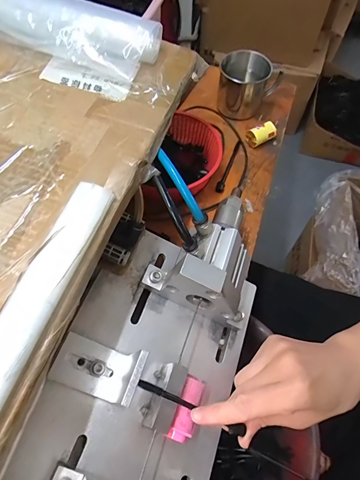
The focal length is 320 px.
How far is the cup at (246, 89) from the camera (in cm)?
47.2
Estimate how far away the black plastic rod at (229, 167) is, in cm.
44.6
